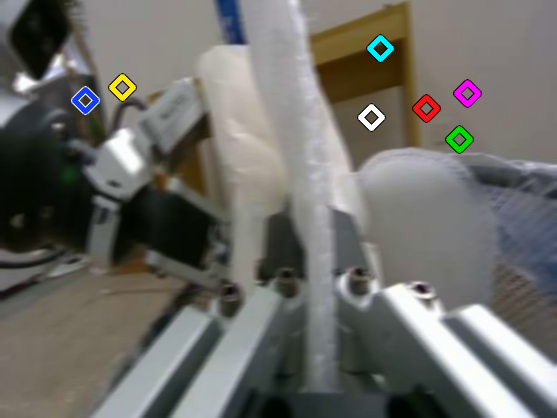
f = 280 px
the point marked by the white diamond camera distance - 1.64m.
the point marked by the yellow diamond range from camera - 2.06m.
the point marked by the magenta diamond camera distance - 1.53m.
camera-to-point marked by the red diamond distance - 1.60m.
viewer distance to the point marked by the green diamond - 1.58m.
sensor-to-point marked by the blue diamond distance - 2.40m.
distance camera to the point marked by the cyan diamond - 1.26m.
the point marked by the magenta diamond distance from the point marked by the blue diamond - 2.82m.
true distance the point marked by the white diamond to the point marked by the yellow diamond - 1.75m.
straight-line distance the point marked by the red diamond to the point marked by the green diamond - 0.23m.
